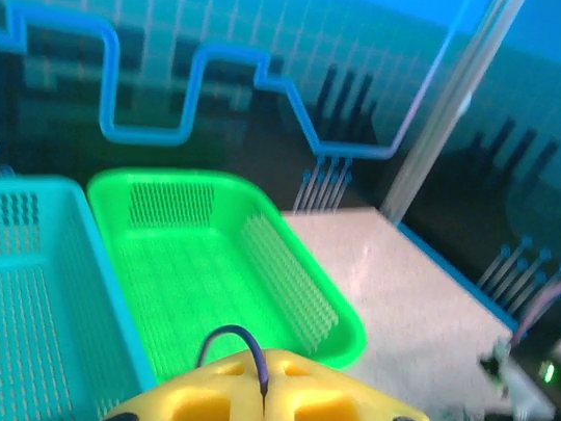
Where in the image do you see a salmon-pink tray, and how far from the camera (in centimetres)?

This photo doesn't show any salmon-pink tray.

Tell me how far into the scene the surface at [267, 315] sits, measured from the camera.

Approx. 55.7 centimetres.

Locate the green basket and estimate the distance from the camera (centimetres).

[343, 322], 47.2 centimetres

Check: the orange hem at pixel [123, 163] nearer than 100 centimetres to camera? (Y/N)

I don't see any orange hem in this image.

Tell me the distance from the viewpoint to the surface at [420, 395].

Approx. 53.1 centimetres.

Need the farther of the teal basket and the surface at [183, 184] from the camera.

The surface at [183, 184].

